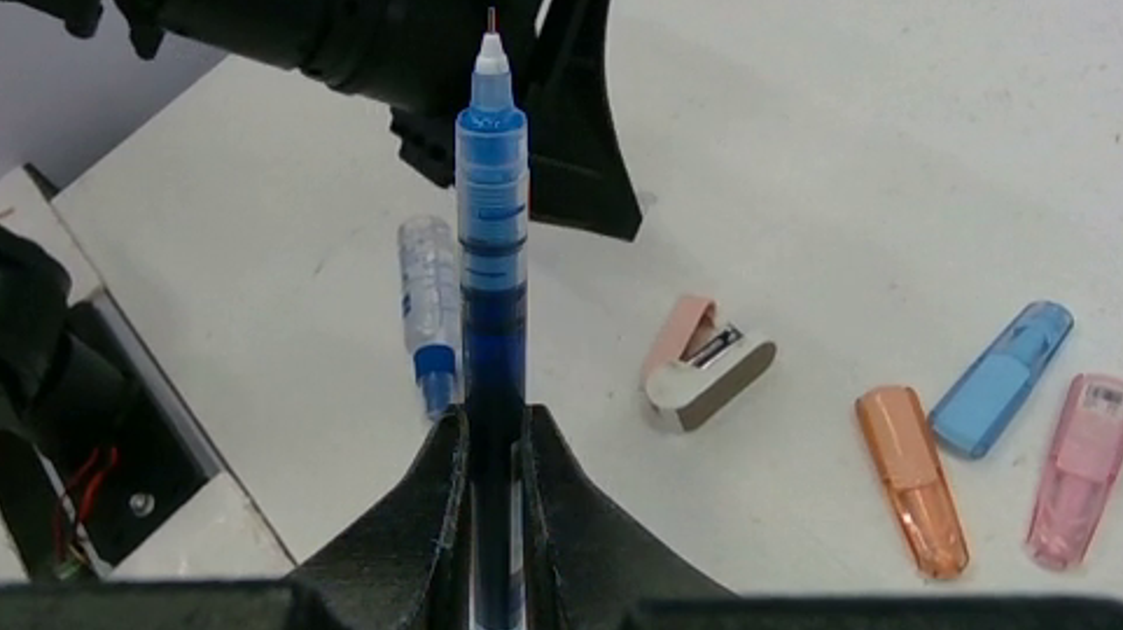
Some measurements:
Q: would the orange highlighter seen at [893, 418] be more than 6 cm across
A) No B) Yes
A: A)
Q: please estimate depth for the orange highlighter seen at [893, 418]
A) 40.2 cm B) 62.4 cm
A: A)
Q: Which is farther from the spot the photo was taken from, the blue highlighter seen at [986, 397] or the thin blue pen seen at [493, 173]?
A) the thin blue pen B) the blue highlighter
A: B)
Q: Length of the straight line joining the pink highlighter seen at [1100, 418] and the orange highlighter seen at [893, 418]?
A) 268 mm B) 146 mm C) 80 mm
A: C)
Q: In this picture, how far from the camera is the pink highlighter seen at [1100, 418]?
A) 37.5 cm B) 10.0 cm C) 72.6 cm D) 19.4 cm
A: A)
